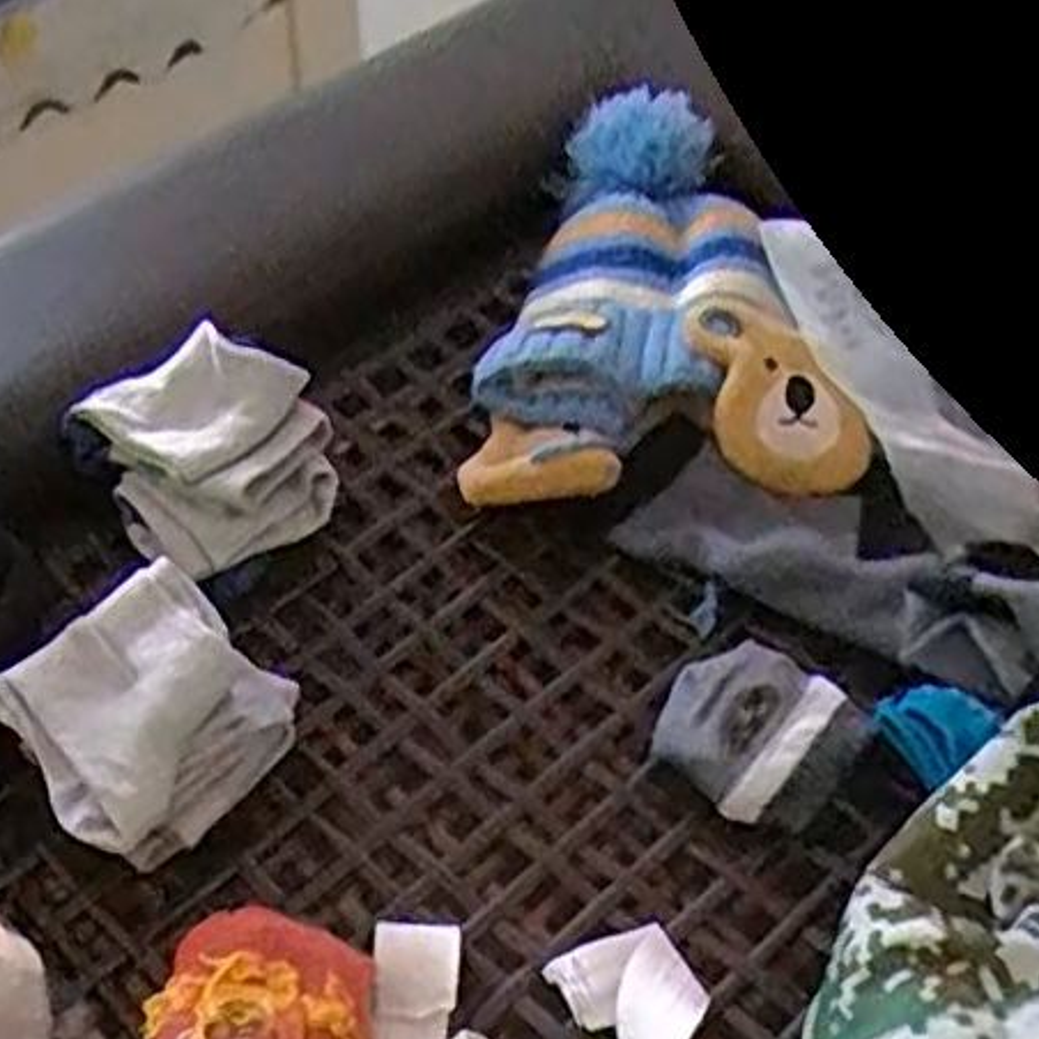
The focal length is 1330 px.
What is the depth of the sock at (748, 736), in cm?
57.7
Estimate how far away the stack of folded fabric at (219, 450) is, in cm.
62.9
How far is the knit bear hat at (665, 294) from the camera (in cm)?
71.6
